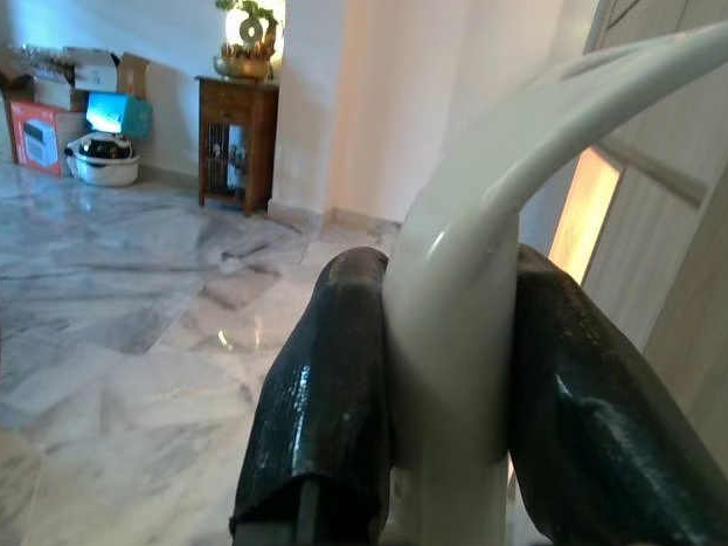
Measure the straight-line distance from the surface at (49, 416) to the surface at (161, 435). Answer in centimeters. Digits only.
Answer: 26.0
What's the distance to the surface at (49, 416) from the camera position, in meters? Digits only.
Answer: 1.090
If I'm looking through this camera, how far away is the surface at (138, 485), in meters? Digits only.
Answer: 0.964
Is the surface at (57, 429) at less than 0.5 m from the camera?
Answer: No.
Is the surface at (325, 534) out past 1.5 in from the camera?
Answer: Yes.
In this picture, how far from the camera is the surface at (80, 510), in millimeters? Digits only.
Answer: 902
